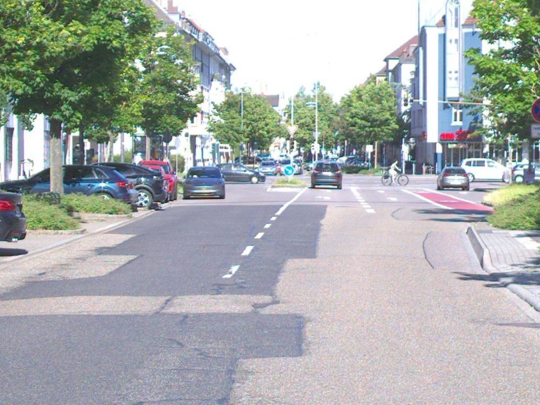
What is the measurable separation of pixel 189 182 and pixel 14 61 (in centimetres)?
3499

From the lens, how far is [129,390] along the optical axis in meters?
11.6

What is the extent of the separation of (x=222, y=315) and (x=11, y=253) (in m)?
11.3

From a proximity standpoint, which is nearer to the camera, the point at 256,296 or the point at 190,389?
the point at 190,389

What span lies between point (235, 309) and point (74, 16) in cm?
2348

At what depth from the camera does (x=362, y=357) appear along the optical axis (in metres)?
13.7

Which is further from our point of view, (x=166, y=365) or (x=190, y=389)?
(x=166, y=365)

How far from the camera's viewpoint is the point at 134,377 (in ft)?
40.6

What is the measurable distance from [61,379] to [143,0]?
37067 millimetres

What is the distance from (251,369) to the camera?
12998mm

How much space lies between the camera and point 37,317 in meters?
17.0

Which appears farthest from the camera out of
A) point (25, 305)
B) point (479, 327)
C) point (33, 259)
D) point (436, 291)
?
point (33, 259)

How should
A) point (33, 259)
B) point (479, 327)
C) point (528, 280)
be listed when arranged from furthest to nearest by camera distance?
1. point (33, 259)
2. point (528, 280)
3. point (479, 327)

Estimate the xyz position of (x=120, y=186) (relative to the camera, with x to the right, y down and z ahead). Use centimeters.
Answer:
(-435, -46, 5282)

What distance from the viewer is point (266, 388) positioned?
1188cm

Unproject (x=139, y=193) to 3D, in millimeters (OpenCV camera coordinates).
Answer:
(-3782, -268, 52778)

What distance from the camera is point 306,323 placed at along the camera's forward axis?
1637 cm

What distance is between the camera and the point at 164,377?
12355mm

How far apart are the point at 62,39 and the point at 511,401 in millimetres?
28276

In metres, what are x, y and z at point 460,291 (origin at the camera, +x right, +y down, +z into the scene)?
(2.18, 1.01, 20.57)

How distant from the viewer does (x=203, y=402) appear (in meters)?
11.2

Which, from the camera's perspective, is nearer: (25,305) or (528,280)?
(25,305)

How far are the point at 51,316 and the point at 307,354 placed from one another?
12.8 ft
